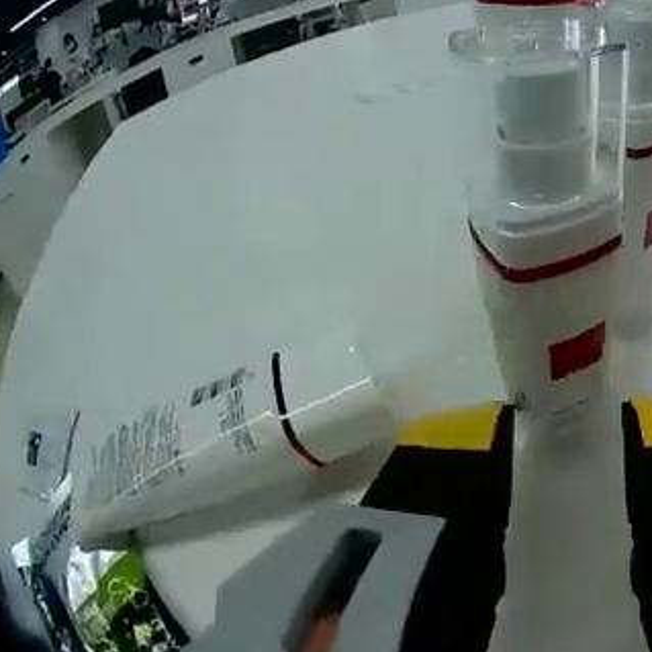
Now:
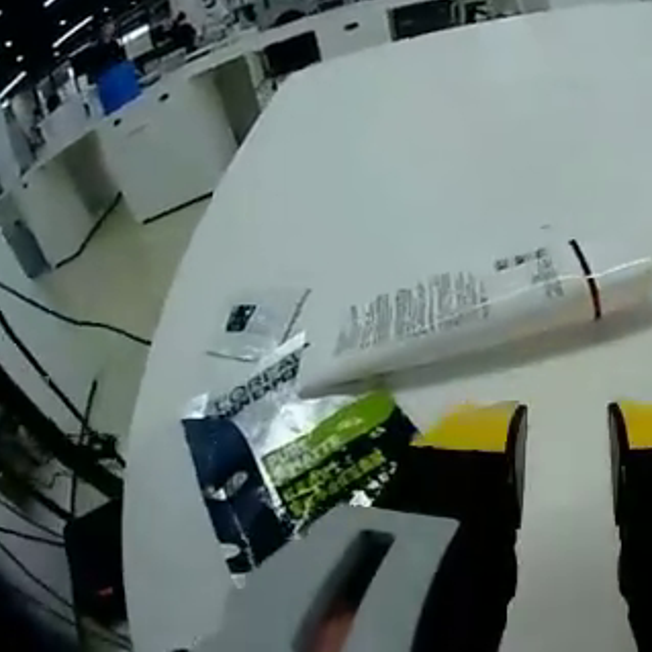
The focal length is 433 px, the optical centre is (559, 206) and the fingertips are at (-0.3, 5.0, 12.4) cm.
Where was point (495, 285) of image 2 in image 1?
[190, 429]
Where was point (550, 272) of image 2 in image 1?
[239, 413]
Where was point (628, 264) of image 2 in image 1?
[339, 393]
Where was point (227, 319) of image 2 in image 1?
[27, 450]
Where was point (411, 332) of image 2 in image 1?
[126, 490]
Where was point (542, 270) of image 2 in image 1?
[232, 409]
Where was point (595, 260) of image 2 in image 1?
[294, 389]
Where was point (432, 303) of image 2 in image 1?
[140, 452]
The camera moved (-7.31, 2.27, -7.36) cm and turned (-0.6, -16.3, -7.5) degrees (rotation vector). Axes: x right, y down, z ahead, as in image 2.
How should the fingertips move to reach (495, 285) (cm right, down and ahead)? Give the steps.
In image 1: (190, 429)
Lens distortion: too large to triangulate
Depth by eye ≈ 19.5 cm
Right of the camera = (x − centre x) × depth ÷ focal length = (495 − 559) × 19.5 ÷ 433 = -2.9 cm
Down from the camera = (y − centre y) × depth ÷ focal length = (285 − 206) × 19.5 ÷ 433 = 3.6 cm
Offset = (right, down, depth) − fingertips = (-2.9, 3.6, 19.5) − (-0.3, 5.0, 12.4) = (-2.6, -1.4, 7.1) cm
Between the fingers? no
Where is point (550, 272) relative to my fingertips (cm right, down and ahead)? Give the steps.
In image 1: (239, 413)
Lens distortion: too large to triangulate
Depth by eye ≈ 19.7 cm
Right of the camera = (x − centre x) × depth ÷ focal length = (550 − 559) × 19.7 ÷ 433 = -0.4 cm
Down from the camera = (y − centre y) × depth ÷ focal length = (272 − 206) × 19.7 ÷ 433 = 3.0 cm
Offset = (right, down, depth) − fingertips = (-0.4, 3.0, 19.7) − (-0.3, 5.0, 12.4) = (-0.1, -2.0, 7.3) cm
Between the fingers? no
